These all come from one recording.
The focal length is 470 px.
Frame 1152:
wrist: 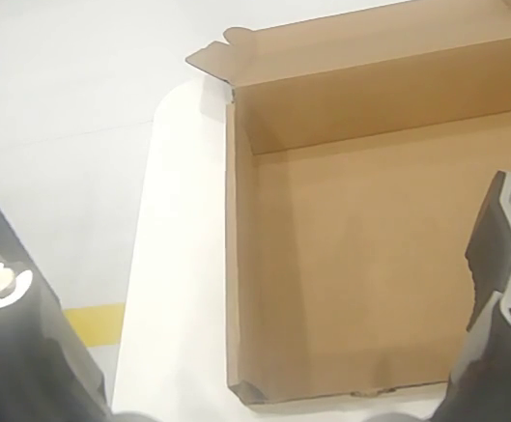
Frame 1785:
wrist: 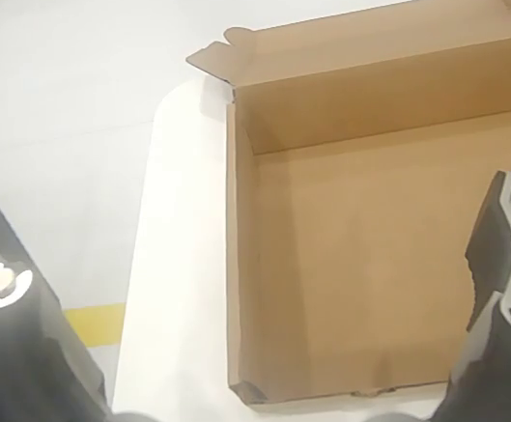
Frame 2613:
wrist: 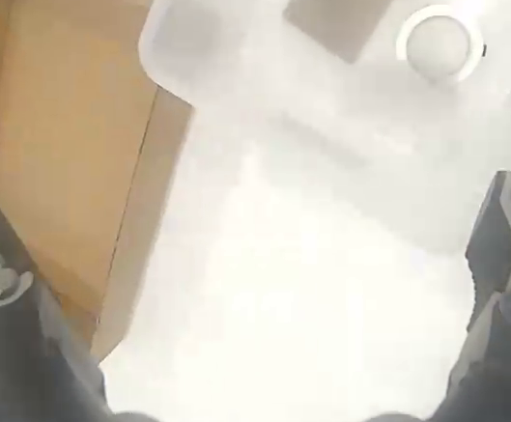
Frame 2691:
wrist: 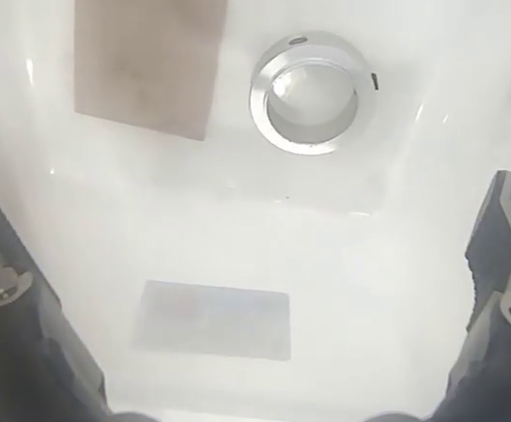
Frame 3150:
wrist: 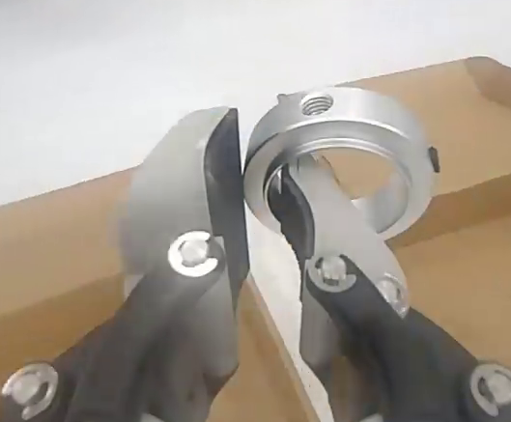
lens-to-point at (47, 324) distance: 43.8cm
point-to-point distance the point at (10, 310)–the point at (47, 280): 4.4cm
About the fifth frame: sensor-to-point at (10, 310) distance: 41.8cm
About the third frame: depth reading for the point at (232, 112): 24.0cm
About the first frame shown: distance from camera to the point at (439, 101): 37.5cm
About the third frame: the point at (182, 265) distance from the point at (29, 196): 17.9cm
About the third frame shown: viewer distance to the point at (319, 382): 38.0cm
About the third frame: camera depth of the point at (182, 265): 40.6cm
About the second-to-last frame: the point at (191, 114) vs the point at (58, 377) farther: The point at (191, 114)
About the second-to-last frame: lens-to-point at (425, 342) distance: 17.8cm
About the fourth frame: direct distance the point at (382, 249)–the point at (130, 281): 11.4cm
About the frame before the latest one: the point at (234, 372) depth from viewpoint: 17.8cm
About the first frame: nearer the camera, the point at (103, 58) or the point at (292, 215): The point at (292, 215)
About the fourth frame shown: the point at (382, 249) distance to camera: 21.8cm
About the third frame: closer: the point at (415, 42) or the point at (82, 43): The point at (415, 42)
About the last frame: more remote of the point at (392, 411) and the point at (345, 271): The point at (345, 271)
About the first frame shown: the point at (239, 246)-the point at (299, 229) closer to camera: The point at (239, 246)
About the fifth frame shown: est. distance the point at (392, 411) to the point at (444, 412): 0.8cm
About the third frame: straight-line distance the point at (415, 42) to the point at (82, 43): 26.9cm
